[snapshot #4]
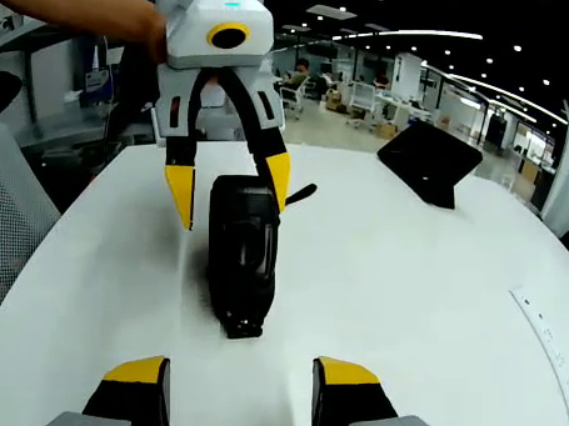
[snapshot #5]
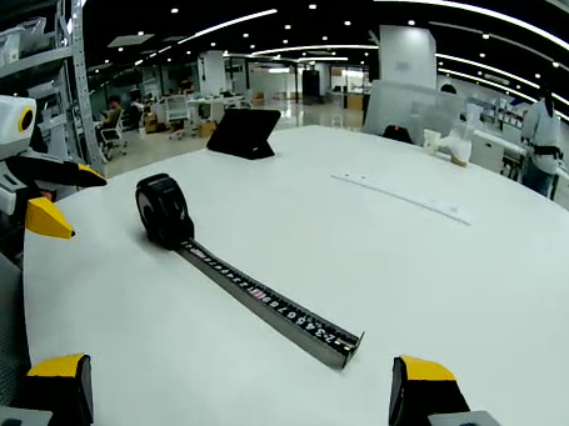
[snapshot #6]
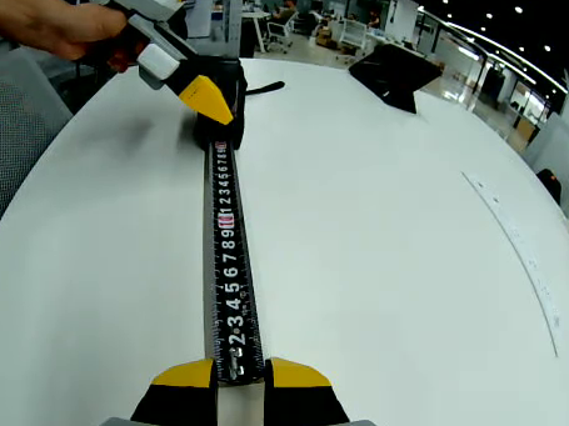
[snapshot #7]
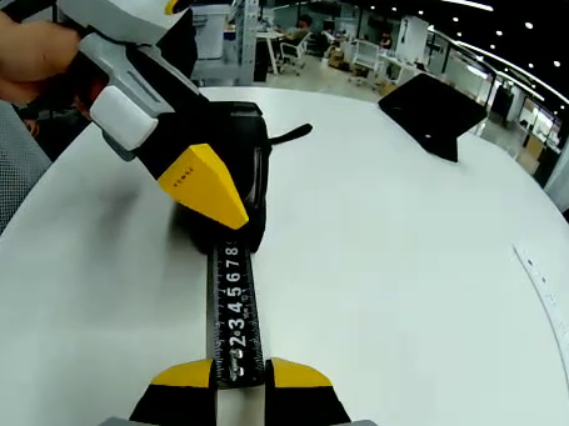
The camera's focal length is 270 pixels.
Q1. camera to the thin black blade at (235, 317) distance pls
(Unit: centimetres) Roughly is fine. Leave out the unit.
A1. 12

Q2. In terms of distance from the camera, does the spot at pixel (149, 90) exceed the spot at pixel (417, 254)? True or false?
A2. False.

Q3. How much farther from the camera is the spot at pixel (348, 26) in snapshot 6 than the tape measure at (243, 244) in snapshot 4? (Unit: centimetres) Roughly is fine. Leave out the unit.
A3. 386

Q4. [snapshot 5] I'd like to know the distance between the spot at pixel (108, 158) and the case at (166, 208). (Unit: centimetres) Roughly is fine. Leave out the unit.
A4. 433

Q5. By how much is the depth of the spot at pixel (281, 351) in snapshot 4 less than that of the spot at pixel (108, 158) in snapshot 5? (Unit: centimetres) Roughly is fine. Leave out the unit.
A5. 339

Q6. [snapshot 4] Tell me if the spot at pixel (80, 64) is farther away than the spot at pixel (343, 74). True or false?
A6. False.

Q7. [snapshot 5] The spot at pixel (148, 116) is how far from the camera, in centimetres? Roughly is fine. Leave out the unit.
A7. 471

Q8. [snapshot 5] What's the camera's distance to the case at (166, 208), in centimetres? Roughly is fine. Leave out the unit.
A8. 29

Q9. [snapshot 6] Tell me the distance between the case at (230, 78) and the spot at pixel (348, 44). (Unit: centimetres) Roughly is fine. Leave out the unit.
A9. 513

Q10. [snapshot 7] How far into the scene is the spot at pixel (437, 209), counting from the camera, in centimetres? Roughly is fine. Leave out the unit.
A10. 27

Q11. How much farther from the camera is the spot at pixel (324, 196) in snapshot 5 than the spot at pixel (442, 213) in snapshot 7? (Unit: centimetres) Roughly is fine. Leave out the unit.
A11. 18

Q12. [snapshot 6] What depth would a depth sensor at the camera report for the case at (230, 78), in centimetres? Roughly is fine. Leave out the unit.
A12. 22

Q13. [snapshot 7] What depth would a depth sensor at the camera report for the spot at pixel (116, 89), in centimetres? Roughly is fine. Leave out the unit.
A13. 10

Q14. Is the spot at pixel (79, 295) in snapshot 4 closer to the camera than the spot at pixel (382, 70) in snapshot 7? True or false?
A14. True.

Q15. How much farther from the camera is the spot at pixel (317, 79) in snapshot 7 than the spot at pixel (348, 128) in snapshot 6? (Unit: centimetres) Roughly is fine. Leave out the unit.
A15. 336

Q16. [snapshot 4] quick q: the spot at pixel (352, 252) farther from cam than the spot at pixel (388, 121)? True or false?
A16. False.

